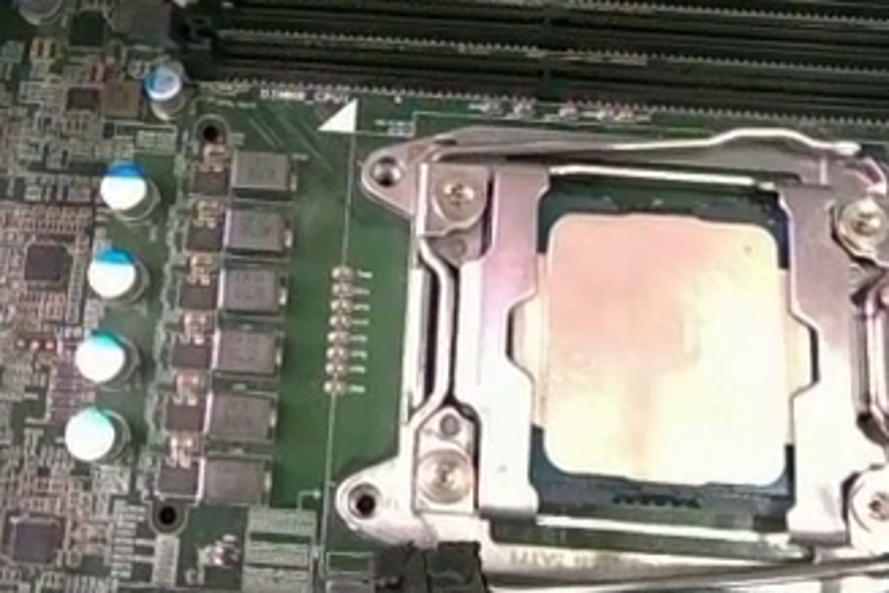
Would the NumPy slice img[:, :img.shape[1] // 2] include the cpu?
no

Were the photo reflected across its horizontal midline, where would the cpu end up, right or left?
right

